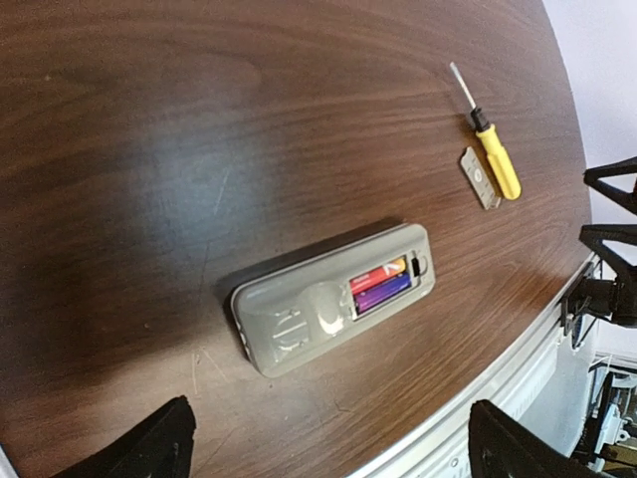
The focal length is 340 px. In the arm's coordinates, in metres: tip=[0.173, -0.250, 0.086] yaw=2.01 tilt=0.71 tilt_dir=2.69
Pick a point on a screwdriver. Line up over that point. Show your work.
Screwdriver: at (499, 158)
Where the gripper would land: (249, 358)
Offset right in the picture ≈ 0.232 m
Offset up in the picture ≈ 0.137 m
Picture right, in the arm's axes = (cos(yaw), sin(yaw)) = (cos(2.01), sin(2.01)) = (-0.425, 0.905)
Picture up, in the arm's axes = (-sin(yaw), cos(yaw)) = (-0.905, -0.425)
Move = offset right · picture right + offset up · picture up = 0.232 · (-0.425, 0.905) + 0.137 · (-0.905, -0.425) = (-0.223, 0.152) m
Goal = tip + move = (0.173, -0.250) + (-0.223, 0.152) = (-0.050, -0.098) m
Length of the move = √((-0.223)² + 0.152²) = 0.270 m
Lined up to begin with (within 0.02 m)? 0.270 ≥ 0.02, so no
